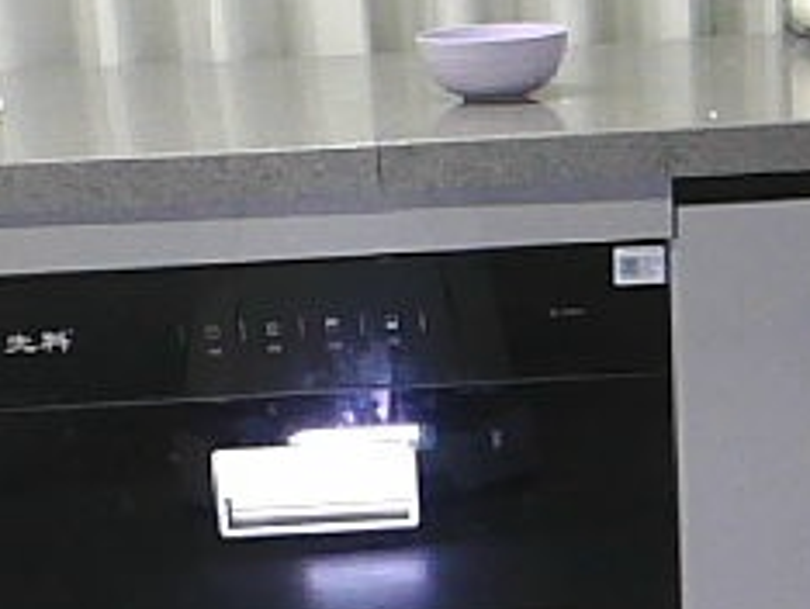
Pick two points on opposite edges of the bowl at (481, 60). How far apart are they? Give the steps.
Physical size: about 11.4 cm
Edges: (424, 60), (559, 60)
Size in pixels = 559 - 424 = 135 px
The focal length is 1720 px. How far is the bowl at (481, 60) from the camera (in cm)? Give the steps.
Distance from the camera = focal length * physical size / size in pixels = 1720 * 11.4 / 135 = 145.2 cm
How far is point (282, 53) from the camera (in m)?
1.931
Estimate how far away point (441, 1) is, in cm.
189.1
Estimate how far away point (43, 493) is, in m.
1.375
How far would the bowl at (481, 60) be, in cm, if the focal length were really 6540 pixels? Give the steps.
Distance from the camera = focal length * physical size / size in pixels = 6540 * 11.4 / 135 = 552.3 cm
